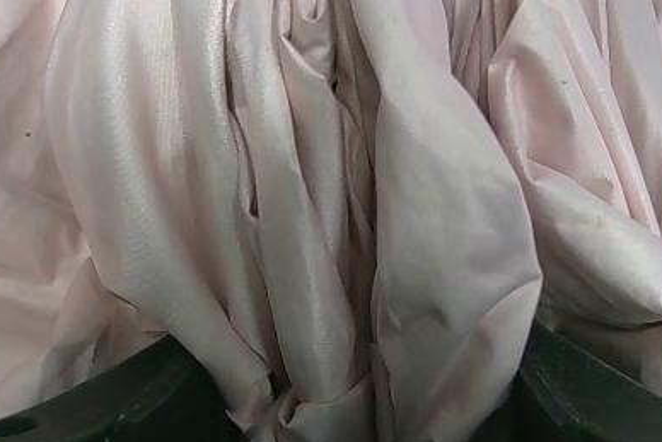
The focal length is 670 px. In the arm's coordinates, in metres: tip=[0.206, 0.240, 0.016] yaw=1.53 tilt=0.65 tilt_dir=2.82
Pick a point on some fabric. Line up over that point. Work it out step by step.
Fabric: pixel (306, 120)
Going straight down, the gripper lands at: (364, 297)
Error right in the picture ≈ -0.015 m
Error up in the picture ≈ 0.044 m
Picture right, in the arm's axes = (cos(yaw), sin(yaw)) = (cos(1.53), sin(1.53)) = (0.041, 0.999)
Picture up, in the arm's axes = (-sin(yaw), cos(yaw)) = (-0.999, 0.041)
Move = error right × picture right + error up × picture up = -0.015 × (0.041, 0.999) + 0.044 × (-0.999, 0.041) = (-0.045, -0.013) m
Goal = tip + move = (0.206, 0.240) + (-0.045, -0.013) = (0.161, 0.227) m
Distance to move = √((-0.045)² + (-0.013)²) = 0.047 m
Lined up before the move (within 0.02 m)? 0.047 ≥ 0.02, so no
